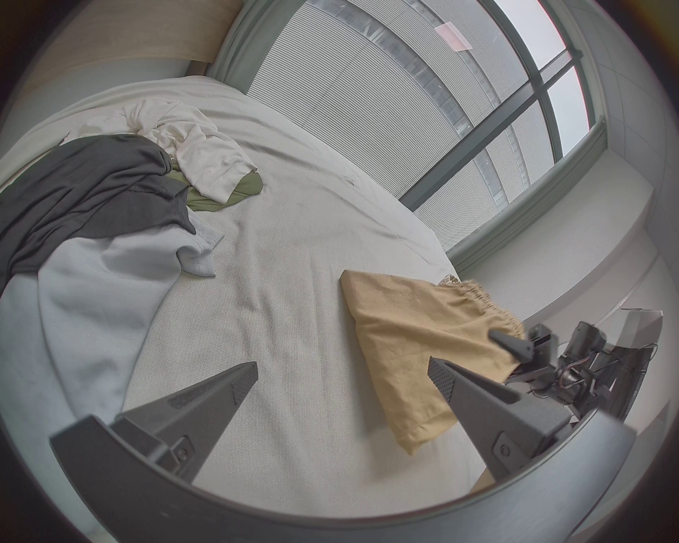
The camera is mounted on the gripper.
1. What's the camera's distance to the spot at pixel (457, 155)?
Approx. 40.6 inches
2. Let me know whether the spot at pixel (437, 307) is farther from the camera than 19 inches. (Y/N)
N
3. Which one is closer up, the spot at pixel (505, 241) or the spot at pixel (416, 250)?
The spot at pixel (416, 250)
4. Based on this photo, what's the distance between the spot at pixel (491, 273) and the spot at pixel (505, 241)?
Approx. 14.0 inches
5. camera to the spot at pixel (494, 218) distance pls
Approx. 51.8 inches
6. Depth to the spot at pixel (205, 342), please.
Approx. 5.5 inches
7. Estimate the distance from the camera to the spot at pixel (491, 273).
Approx. 61.4 inches
